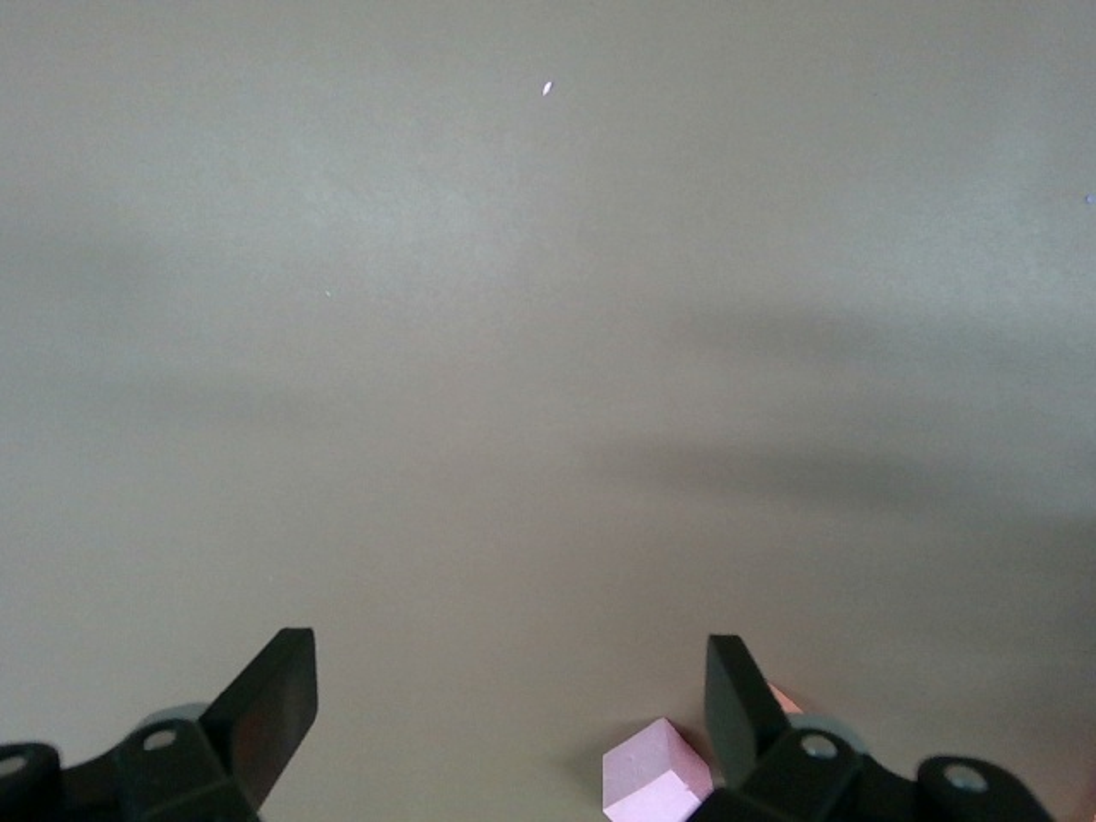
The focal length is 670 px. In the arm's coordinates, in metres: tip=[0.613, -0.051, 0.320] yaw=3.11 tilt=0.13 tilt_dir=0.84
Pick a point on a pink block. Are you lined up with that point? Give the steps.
Pink block: at (656, 780)
Where the gripper would land: (575, 421)
Error right in the image ≈ 0.057 m
Error up in the image ≈ -0.255 m
Image right, in the arm's axes = (cos(yaw), sin(yaw)) = (cos(3.11), sin(3.11)) = (-1.000, 0.032)
Image up, in the arm's axes = (-sin(yaw), cos(yaw)) = (-0.032, -1.000)
Move = error right * image right + error up * image up = 0.057 * (-1.000, 0.032) + (-0.255) * (-0.032, -1.000) = (-0.049, 0.257) m
Target = tip + move = (0.613, -0.051) + (-0.049, 0.257) = (0.564, 0.206) m
Distance to move = sqrt((-0.049)^2 + 0.257^2) = 0.262 m
Lined up (within 0.02 m)? 0.262 >= 0.02, so no
